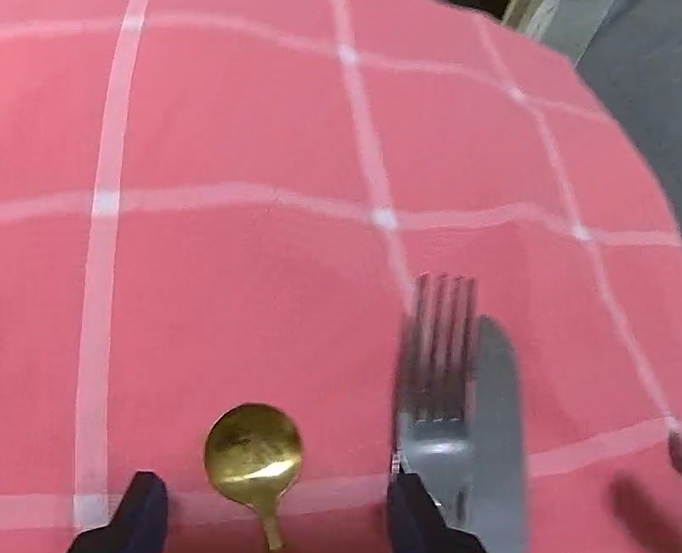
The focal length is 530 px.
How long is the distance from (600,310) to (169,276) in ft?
0.569

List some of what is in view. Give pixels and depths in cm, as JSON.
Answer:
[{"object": "dark-handled knife", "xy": [499, 441], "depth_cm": 15.7}, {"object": "silver fork", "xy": [435, 373], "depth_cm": 15.8}, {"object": "gold spoon", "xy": [256, 450], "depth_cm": 13.6}, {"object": "pink checked cloth", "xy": [201, 144], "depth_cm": 19.0}]

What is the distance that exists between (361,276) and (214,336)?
56 mm

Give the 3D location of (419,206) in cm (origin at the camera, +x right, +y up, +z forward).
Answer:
(3.2, 2.9, 21.0)

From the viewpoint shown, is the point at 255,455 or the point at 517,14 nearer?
the point at 255,455

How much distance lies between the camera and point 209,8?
0.766ft

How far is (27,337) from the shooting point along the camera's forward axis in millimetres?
137

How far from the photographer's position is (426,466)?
143 millimetres

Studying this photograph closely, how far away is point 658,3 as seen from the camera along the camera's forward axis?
625 mm

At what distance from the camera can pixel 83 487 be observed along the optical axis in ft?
0.392

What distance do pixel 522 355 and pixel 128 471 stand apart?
0.454 ft

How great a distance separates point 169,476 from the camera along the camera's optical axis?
0.128 meters

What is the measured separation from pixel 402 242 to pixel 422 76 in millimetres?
115

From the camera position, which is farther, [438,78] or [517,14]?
[517,14]

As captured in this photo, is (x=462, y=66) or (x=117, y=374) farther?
(x=462, y=66)

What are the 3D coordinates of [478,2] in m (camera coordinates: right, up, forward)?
(0.346, 0.674, 1.123)

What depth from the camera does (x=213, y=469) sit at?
133mm

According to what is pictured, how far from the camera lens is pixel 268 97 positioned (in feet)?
0.701
